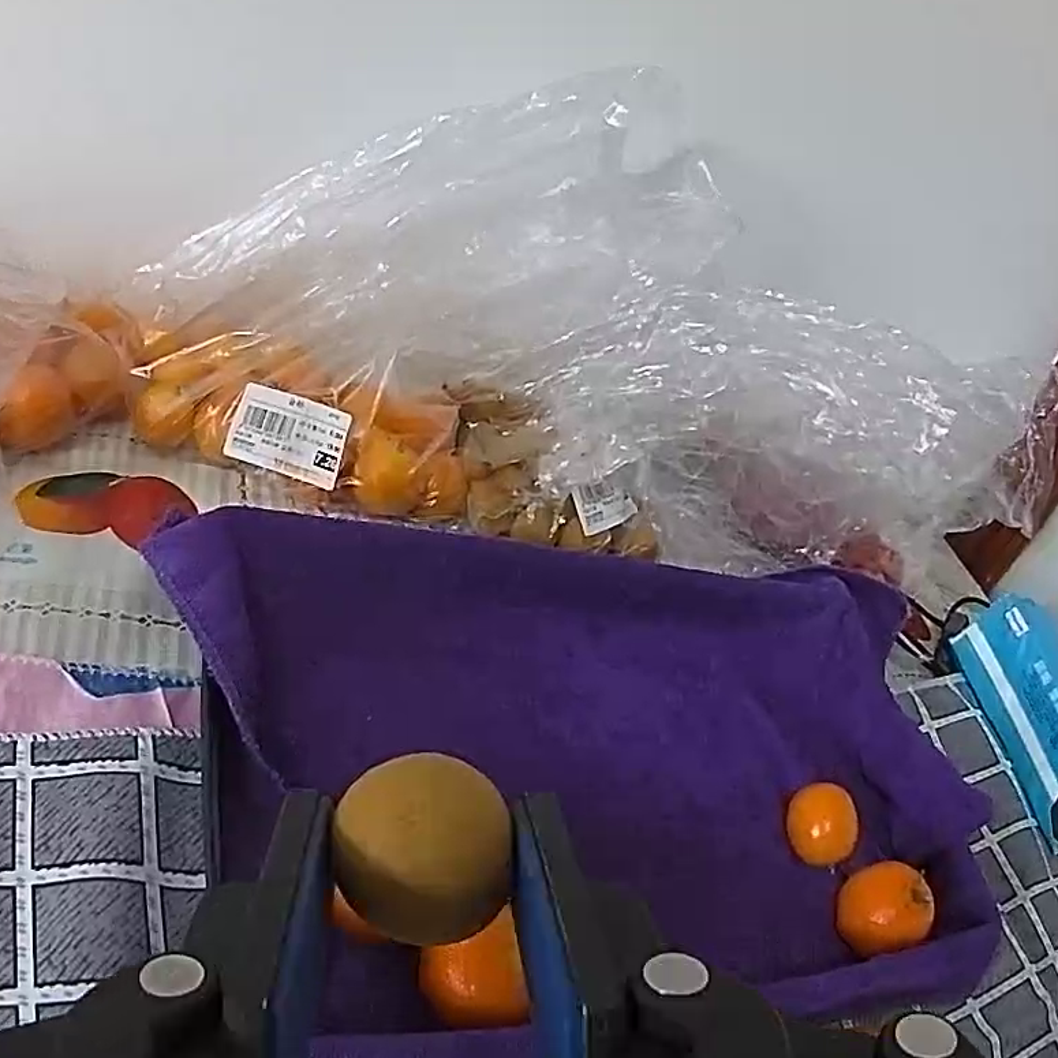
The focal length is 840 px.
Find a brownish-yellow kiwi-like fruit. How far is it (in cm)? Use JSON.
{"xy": [421, 827], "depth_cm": 10.7}
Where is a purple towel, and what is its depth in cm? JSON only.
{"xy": [672, 699], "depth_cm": 36.8}
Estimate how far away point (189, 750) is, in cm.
27.9
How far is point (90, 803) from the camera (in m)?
0.247
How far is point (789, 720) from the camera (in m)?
0.380
